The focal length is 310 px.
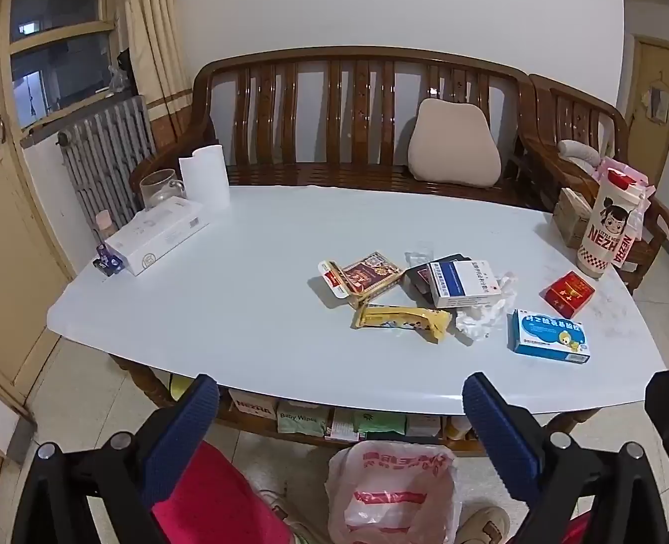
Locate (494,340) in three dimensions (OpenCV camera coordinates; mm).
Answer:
(197, 83, 336)

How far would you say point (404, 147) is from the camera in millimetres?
1360

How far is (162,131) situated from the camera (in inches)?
45.71

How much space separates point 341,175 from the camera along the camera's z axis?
4.287 feet

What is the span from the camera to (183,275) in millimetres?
448

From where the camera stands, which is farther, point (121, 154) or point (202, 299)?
point (121, 154)

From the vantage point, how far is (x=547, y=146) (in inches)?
41.65

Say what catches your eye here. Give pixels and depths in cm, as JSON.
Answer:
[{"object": "open red-printed plastic bag", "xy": [392, 500], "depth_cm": 57.5}, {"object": "wooden bench", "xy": [342, 119], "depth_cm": 133.7}, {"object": "blue medicine box", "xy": [549, 336], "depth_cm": 30.5}, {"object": "paper roll", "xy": [203, 178], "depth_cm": 55.1}, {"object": "yellow wrapper", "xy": [403, 320], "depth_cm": 34.7}, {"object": "long white box", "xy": [158, 235], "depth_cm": 47.0}]

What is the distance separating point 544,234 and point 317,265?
1.520ft

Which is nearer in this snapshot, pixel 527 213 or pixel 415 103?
pixel 527 213

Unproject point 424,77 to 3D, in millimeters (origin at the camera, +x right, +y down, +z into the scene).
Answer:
(420, -939, 1208)

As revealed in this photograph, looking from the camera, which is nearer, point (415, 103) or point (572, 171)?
point (572, 171)

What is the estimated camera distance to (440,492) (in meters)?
0.47

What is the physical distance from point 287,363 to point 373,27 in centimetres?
150.6

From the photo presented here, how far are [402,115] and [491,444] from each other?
150.8cm

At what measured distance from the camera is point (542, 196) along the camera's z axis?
108.6 centimetres

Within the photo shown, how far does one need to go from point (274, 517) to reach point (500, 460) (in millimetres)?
473

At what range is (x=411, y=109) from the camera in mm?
1301
